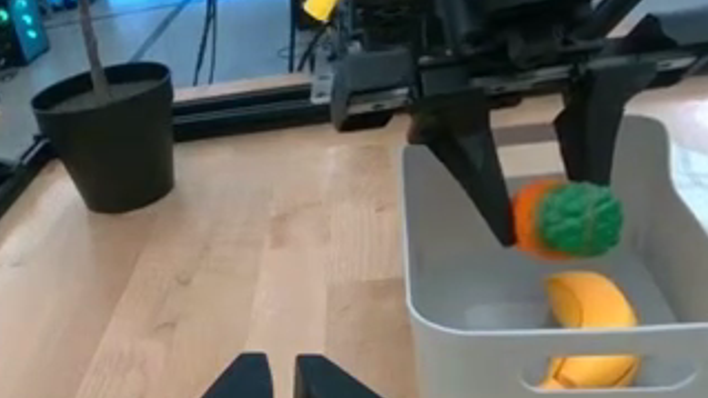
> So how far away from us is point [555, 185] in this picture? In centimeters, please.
It's about 32.6 cm away.
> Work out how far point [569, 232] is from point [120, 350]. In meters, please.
0.255 m or so.
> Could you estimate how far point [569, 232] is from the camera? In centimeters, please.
Approximately 31.7 cm.
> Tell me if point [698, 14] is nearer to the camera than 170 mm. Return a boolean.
False
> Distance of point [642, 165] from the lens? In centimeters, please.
41.7 cm, roughly.
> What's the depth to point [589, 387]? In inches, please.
Point [589, 387] sits about 11.1 in away.
